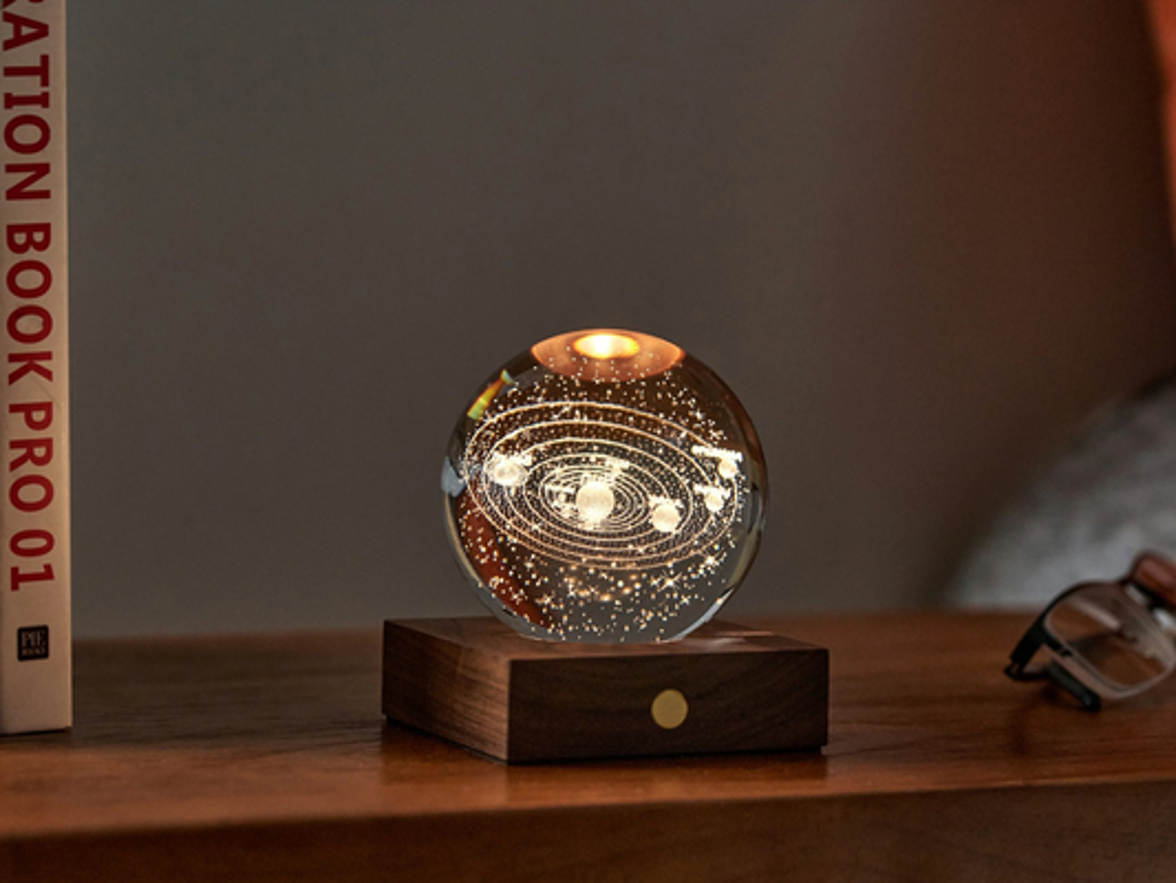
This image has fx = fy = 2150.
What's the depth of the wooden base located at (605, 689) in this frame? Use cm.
Maybe 52.4 cm.
